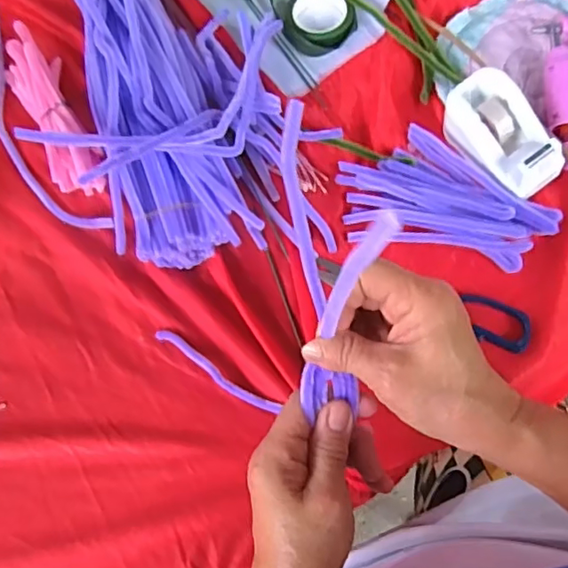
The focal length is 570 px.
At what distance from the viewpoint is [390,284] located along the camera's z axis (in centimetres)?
27.7

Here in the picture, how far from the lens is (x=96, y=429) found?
443 millimetres

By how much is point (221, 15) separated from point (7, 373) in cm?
36.4

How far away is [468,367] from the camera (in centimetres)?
27.0

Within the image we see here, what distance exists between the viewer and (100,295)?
48.2cm

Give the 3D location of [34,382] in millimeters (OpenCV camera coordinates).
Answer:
(-203, 84, 465)

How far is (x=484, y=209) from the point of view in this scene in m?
0.472

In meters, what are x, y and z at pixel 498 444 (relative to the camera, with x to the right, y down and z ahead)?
(0.106, 0.081, 0.273)

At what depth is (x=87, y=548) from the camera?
16.01 inches

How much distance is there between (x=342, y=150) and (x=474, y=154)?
11.1cm

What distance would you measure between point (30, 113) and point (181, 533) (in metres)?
0.381

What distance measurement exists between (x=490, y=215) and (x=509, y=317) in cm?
8.5

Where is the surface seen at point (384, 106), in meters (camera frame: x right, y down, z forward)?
(0.090, -0.152, 0.531)

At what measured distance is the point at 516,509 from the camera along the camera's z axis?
40.0cm

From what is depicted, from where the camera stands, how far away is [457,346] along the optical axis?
0.271 metres

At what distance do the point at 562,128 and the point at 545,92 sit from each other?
0.042 m

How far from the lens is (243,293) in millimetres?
471

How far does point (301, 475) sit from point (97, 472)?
21.0cm
